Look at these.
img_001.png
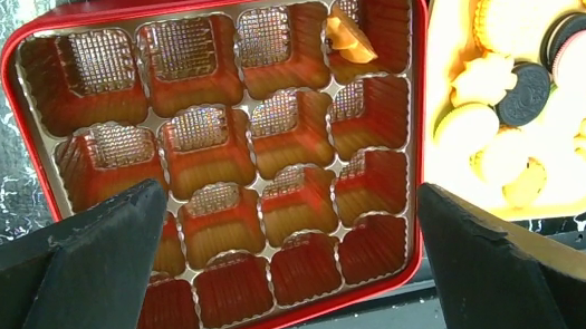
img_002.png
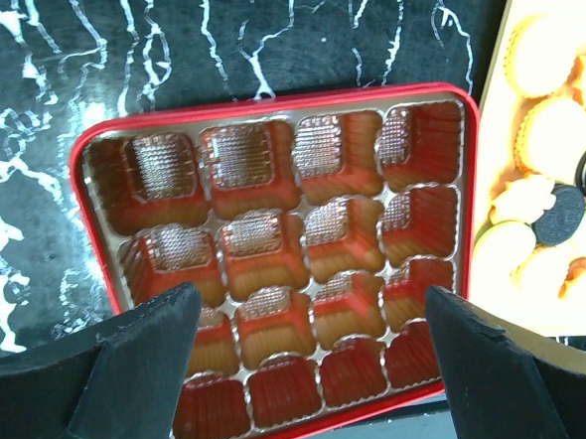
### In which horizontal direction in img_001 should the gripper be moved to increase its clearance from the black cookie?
Left

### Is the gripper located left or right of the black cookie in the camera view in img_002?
Left

